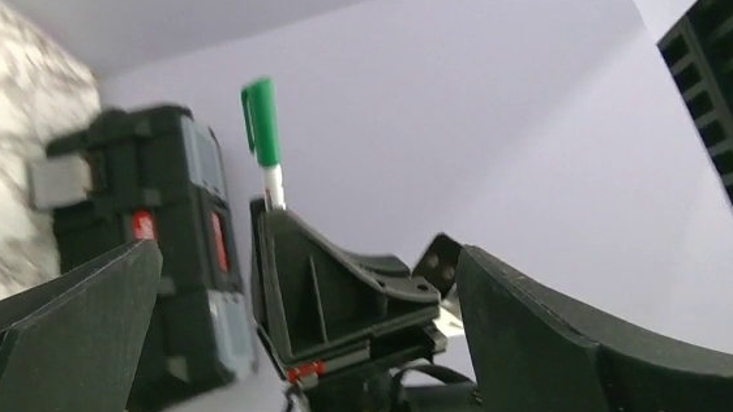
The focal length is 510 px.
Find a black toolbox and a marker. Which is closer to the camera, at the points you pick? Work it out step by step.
Black toolbox: at (155, 185), depth ≈ 68.8 cm
Marker: at (260, 94), depth ≈ 23.1 cm
Depths: 23.1 < 68.8
Closer: marker
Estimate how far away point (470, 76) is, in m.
0.859
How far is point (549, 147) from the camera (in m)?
0.808
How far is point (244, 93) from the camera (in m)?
0.232
